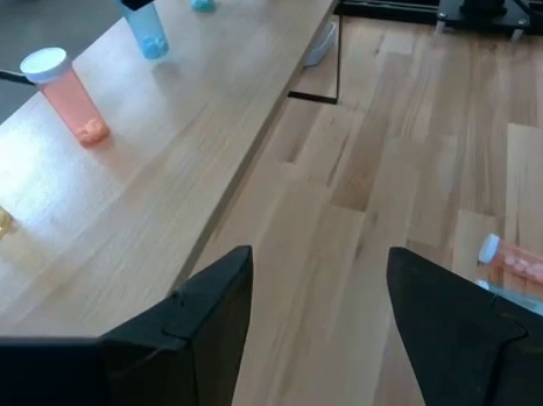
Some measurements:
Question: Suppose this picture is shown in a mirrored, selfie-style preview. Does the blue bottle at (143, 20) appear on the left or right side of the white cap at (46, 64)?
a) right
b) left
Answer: b

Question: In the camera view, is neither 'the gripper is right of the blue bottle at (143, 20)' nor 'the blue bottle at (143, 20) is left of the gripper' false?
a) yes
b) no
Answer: a

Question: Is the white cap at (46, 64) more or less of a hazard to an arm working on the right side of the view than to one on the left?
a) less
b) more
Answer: a

